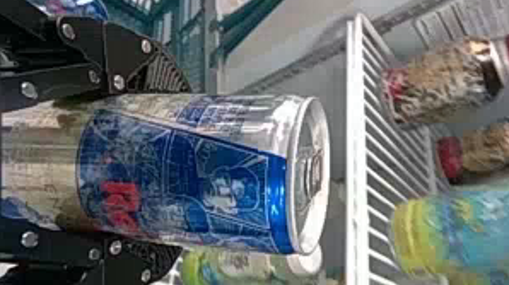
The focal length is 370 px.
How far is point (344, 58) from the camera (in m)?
0.435
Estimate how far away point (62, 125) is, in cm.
12.9
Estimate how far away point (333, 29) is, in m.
0.405
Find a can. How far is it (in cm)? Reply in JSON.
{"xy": [183, 169], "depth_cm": 11.5}
